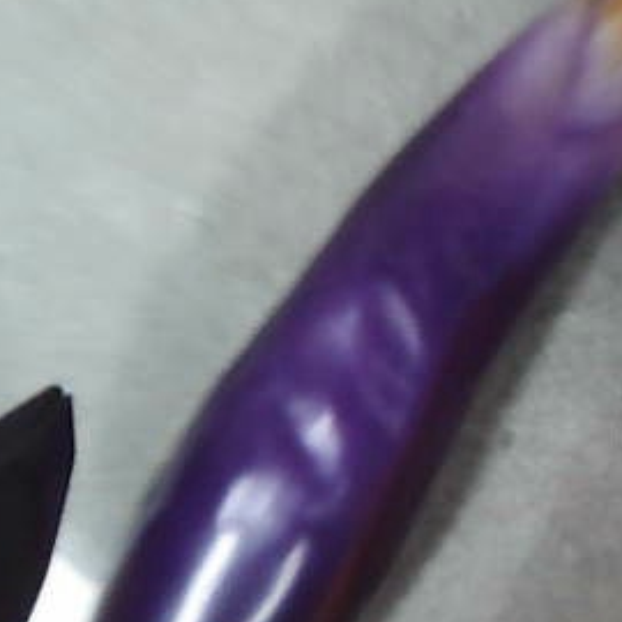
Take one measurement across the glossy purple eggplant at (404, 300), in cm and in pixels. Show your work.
Physical span ≈ 3.8 cm
Edges: (322, 248), (491, 356)
Apparent span = √((491 - 322)² + (356 - 248)²) = 201 px
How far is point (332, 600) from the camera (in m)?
0.18
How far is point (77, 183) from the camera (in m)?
0.23
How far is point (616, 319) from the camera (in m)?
0.20
